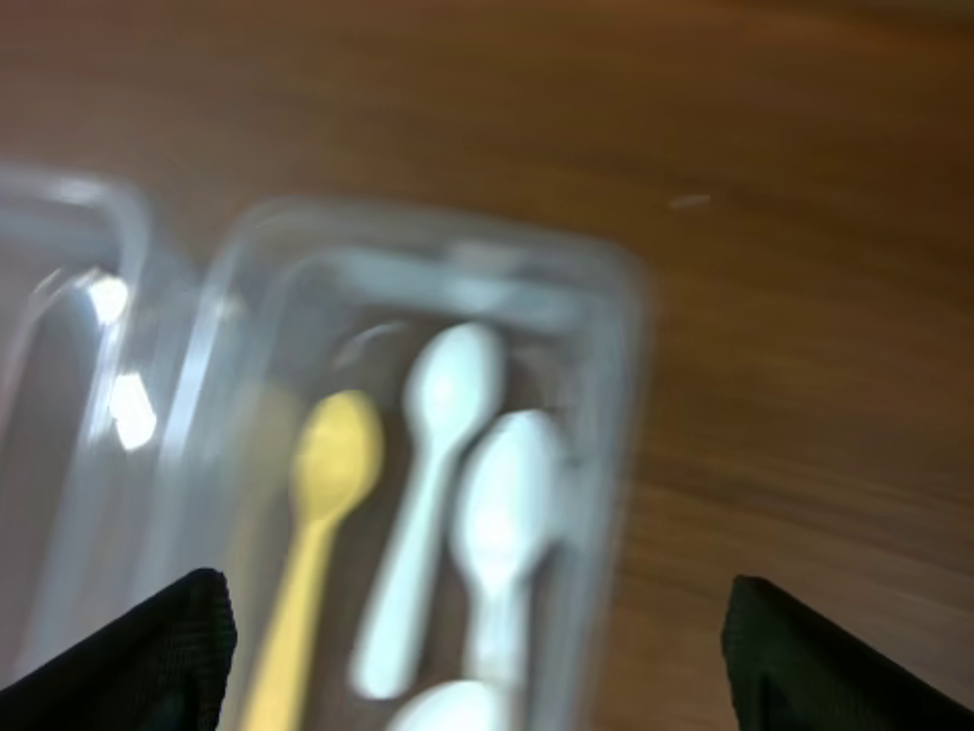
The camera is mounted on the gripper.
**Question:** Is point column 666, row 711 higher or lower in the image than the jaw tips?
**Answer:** lower

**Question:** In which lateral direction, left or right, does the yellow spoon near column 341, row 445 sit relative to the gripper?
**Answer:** left

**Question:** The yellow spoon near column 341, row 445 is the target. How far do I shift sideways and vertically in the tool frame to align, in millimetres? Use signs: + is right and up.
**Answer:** (-60, -80)

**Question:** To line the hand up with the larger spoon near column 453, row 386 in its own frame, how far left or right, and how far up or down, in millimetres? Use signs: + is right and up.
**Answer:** (-11, -57)

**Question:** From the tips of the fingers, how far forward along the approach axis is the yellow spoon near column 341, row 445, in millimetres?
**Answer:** 174

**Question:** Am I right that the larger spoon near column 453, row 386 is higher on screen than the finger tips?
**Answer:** yes

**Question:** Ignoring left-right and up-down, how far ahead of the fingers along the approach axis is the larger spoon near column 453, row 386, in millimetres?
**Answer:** 184

